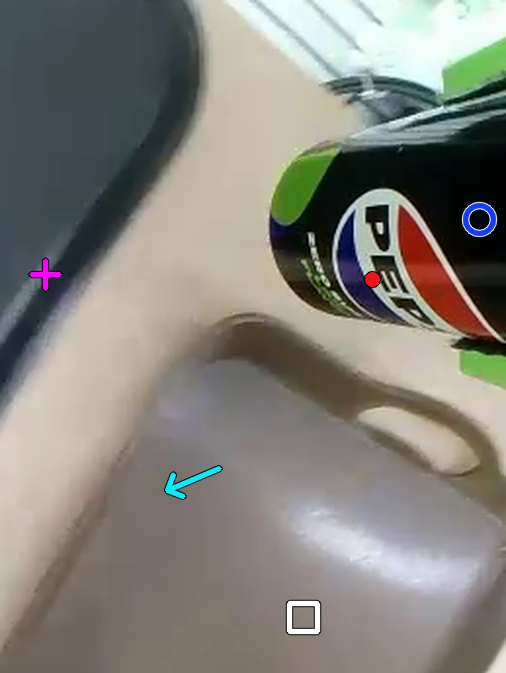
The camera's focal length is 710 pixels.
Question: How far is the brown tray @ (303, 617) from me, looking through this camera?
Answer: 35.8 cm.

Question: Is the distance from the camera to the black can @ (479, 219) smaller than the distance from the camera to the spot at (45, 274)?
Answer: Yes.

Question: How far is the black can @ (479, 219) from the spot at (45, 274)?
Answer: 20.7 cm.

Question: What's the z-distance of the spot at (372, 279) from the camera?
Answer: 14.3 cm.

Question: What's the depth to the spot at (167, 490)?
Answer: 31.3 cm.

